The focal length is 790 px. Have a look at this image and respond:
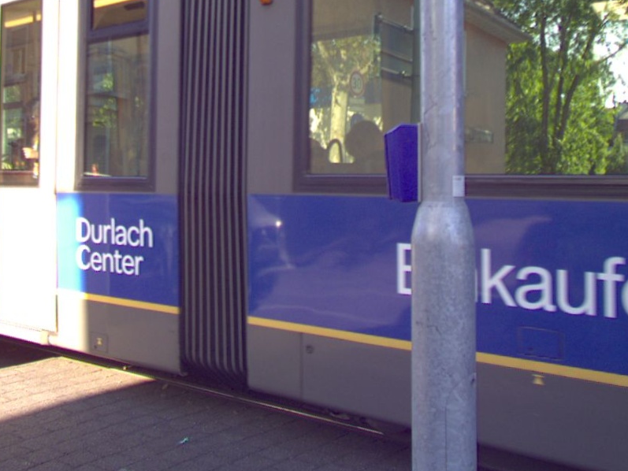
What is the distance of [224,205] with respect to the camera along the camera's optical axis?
157 inches

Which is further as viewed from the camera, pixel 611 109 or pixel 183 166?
pixel 183 166

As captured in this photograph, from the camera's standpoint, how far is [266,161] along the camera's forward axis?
3.93m

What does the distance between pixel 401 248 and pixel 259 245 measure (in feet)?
2.62

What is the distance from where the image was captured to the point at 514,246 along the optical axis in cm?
311

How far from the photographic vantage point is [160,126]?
4.35 meters

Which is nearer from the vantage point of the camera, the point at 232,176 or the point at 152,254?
the point at 232,176

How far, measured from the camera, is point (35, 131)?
4952mm

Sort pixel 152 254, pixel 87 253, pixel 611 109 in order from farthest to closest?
1. pixel 87 253
2. pixel 152 254
3. pixel 611 109

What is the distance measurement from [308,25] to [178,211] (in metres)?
2.67

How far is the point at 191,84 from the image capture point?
161 inches

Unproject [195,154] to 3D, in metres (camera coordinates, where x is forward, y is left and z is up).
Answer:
(4.08, 0.63, 0.41)

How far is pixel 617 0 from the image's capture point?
2.74 metres

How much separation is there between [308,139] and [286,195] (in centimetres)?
70

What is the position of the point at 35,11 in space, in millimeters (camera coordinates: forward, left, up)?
(4904, 1832, 1424)

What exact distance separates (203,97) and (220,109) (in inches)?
4.6

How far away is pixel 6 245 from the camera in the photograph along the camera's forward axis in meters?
5.16

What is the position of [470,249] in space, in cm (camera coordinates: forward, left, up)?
(320, -60, -5)

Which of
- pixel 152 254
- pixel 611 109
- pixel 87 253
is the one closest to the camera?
pixel 611 109

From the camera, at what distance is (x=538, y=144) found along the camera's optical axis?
3.67 metres

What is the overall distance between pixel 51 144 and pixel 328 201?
2379mm

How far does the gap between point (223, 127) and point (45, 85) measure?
168cm

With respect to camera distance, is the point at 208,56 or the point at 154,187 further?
the point at 154,187
